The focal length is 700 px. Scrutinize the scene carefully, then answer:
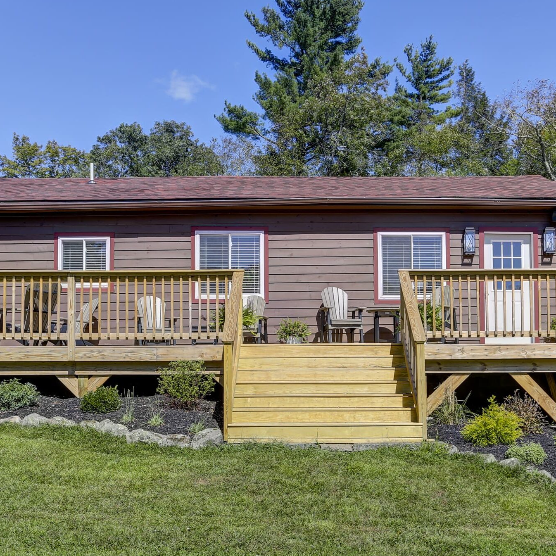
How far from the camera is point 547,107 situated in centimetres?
3013

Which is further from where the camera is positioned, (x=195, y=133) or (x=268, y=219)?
(x=195, y=133)

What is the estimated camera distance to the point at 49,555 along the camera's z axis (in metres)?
4.98

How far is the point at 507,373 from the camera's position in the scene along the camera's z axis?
9.47m

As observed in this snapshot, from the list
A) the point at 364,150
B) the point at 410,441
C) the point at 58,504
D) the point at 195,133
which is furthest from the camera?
the point at 195,133

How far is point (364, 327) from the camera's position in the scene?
12.5m

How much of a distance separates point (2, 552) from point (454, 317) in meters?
6.72

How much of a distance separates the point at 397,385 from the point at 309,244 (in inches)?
171

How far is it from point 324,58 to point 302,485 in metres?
29.0

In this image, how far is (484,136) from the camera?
36.1 m

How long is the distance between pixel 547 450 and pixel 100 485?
517 centimetres

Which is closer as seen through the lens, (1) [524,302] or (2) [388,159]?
(1) [524,302]

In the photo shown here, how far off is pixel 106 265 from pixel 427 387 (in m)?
6.43

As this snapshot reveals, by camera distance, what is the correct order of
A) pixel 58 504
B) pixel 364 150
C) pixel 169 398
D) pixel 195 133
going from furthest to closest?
pixel 195 133 → pixel 364 150 → pixel 169 398 → pixel 58 504

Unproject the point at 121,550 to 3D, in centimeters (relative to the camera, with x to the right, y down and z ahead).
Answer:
(-115, 201, 513)

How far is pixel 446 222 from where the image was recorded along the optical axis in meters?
12.8

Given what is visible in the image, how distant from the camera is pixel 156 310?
10064 millimetres

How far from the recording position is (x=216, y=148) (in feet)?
126

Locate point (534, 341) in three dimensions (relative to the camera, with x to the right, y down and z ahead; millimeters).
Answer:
(4300, 1055, 11437)

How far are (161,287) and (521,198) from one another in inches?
252

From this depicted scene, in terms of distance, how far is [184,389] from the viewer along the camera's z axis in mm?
9282

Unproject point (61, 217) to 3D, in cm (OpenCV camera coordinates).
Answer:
(-391, -107, 1323)

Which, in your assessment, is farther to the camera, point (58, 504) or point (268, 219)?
point (268, 219)
